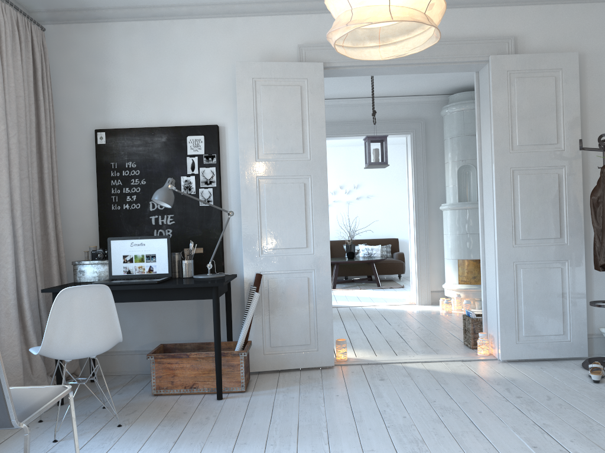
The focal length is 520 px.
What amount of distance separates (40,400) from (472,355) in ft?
10.6

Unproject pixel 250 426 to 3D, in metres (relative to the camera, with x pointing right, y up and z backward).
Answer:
(-0.29, -1.05, -2.89)

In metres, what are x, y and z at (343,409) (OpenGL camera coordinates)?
(0.24, -1.03, -3.12)

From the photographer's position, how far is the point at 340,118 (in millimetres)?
7095

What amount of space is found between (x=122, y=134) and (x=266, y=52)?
4.18ft

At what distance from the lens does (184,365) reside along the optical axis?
11.5ft

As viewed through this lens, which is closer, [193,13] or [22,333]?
[22,333]

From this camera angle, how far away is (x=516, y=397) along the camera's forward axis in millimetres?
3198

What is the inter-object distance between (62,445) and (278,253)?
1888mm

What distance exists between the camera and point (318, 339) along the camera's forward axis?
157 inches

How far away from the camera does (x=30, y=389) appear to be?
2154mm

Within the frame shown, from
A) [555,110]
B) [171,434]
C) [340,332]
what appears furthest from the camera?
[340,332]

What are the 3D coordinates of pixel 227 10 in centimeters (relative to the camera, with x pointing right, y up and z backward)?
(-58, 173, -400)

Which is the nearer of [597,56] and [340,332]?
[597,56]

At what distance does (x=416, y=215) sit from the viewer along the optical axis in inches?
278

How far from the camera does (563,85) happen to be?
13.0 ft

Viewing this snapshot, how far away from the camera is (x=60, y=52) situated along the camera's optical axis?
4081mm

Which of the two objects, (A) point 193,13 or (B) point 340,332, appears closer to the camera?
(A) point 193,13

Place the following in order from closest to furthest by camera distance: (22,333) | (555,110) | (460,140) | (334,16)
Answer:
(334,16) → (22,333) → (555,110) → (460,140)

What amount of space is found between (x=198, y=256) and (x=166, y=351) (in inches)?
29.3

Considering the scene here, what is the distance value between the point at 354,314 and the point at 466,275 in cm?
147

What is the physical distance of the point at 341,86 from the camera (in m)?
6.40

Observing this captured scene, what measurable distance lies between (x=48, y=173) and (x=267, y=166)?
159 cm
